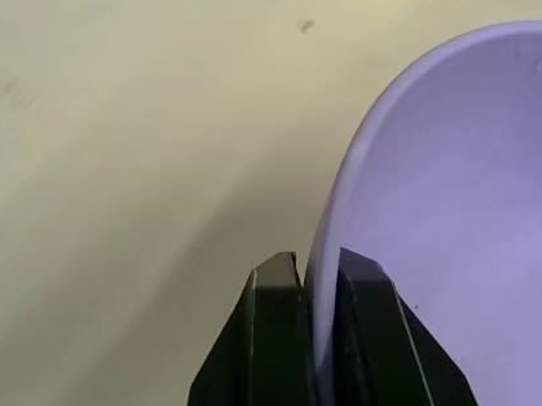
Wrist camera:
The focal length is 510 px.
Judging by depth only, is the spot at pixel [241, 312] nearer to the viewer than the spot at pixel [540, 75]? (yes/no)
Yes
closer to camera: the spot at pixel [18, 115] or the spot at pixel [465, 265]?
The spot at pixel [465, 265]
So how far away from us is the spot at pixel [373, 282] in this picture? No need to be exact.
0.07 m
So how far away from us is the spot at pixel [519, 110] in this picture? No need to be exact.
0.12 m
